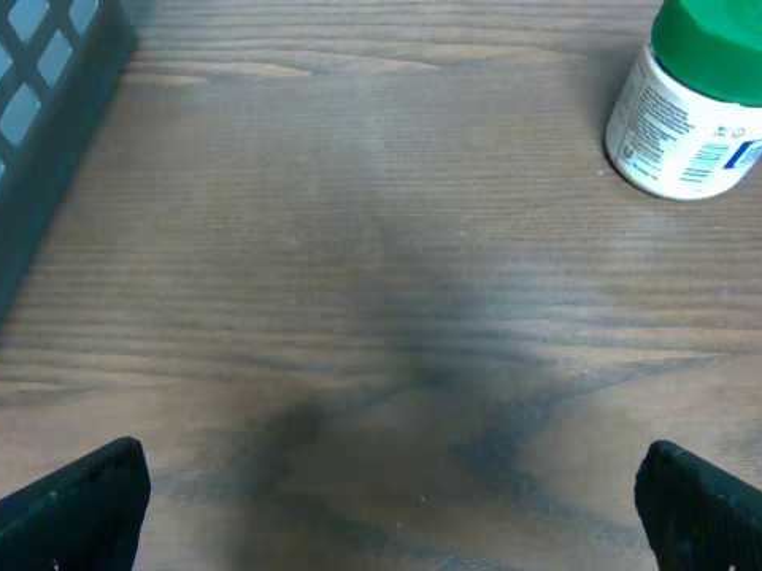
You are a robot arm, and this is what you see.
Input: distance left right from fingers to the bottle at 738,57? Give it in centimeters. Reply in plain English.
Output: The lateral move that lines the hand up with the bottle at 738,57 is 12.3 cm right.
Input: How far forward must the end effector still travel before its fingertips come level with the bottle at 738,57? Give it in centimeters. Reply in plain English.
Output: To be level with the bottle at 738,57, the gripper must still advance 12.5 cm.
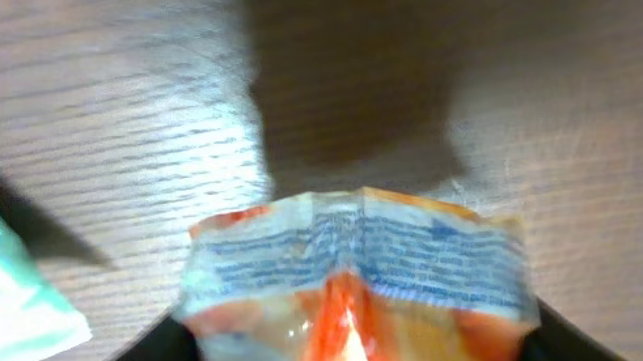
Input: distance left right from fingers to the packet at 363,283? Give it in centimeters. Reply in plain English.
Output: The lateral move that lines the hand up with the packet at 363,283 is 0.3 cm right.
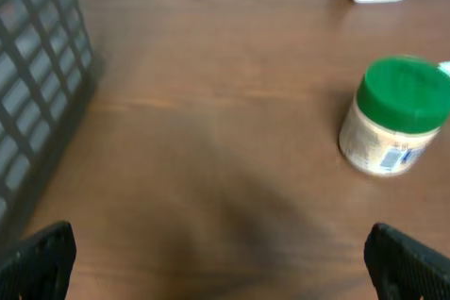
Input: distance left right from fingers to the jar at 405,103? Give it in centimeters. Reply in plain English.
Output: The lateral move that lines the hand up with the jar at 405,103 is 13.3 cm right.
